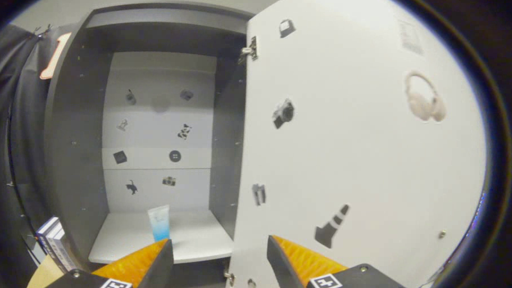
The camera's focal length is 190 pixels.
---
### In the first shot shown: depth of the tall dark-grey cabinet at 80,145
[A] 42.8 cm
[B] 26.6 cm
[B]

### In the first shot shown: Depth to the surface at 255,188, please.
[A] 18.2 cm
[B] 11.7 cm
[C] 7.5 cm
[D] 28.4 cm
[D]

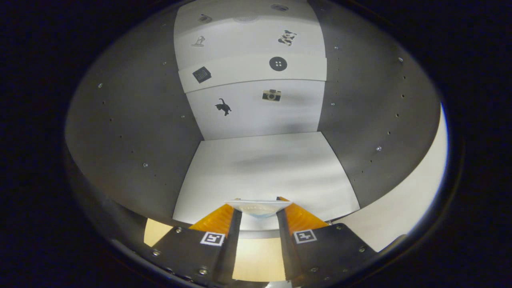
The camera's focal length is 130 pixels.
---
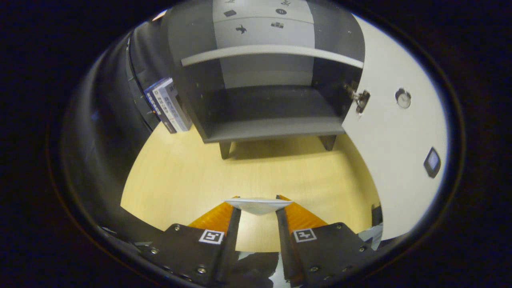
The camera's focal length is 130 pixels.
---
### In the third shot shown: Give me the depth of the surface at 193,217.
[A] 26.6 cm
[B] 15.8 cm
[A]

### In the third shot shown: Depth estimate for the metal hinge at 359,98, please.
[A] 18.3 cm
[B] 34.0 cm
[A]

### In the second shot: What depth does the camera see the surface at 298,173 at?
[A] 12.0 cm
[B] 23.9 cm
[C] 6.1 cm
[B]

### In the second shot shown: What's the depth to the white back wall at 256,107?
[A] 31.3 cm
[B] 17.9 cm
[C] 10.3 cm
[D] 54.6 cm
[A]

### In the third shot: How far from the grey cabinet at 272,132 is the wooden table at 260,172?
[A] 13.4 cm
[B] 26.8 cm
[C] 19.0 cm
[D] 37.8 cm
[A]

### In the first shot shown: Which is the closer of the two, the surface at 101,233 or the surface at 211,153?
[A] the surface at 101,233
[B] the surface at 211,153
[A]

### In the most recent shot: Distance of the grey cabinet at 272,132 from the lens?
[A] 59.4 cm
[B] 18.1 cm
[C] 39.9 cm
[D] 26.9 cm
[D]

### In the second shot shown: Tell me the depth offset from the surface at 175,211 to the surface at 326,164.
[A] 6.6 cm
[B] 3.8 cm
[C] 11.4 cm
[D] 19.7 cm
[A]

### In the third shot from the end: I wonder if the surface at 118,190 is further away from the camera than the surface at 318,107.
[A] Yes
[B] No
[A]

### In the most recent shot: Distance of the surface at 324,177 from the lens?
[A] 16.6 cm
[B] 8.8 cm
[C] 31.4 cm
[C]

